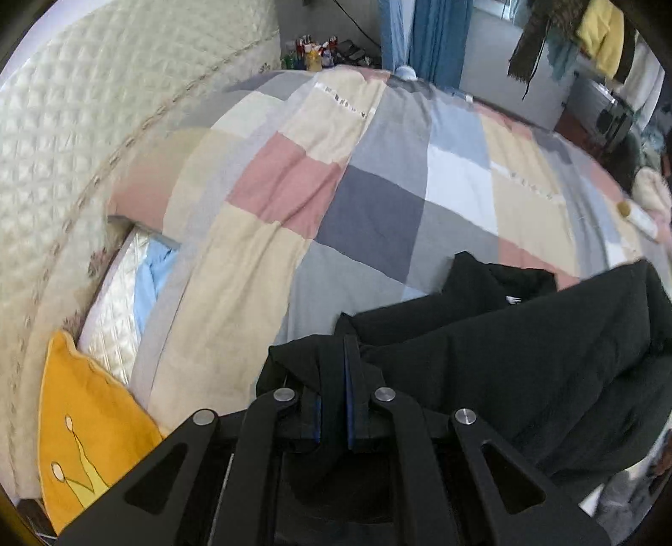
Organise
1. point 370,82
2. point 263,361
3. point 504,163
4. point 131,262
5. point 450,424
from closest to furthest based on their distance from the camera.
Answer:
point 450,424 < point 263,361 < point 131,262 < point 504,163 < point 370,82

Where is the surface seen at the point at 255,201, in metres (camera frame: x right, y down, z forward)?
(-0.131, -0.118, 0.400)

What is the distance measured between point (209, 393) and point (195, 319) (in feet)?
0.354

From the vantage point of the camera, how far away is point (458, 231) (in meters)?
0.424

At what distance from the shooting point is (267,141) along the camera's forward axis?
42.5 cm

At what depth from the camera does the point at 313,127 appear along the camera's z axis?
48.4 cm

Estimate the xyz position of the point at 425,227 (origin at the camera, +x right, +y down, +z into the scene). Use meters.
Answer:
(0.154, -0.078, 0.424)

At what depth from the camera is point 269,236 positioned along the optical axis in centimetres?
39.3

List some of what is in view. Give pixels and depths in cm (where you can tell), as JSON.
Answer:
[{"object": "quilted headboard", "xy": [81, 125]}, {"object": "large black garment", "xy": [526, 349]}, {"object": "small white label", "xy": [511, 299]}, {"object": "yellow pillow", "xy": [85, 426]}, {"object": "patchwork cover", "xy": [378, 201], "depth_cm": 43.7}]

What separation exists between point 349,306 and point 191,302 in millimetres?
234

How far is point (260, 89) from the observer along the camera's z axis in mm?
493

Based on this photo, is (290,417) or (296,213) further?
(296,213)

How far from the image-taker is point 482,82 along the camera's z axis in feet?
4.604

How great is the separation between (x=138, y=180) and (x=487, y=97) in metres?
2.355

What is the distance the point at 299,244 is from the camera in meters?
0.404

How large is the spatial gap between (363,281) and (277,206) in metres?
0.187

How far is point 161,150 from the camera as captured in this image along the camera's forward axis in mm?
399

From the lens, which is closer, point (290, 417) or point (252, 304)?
point (290, 417)
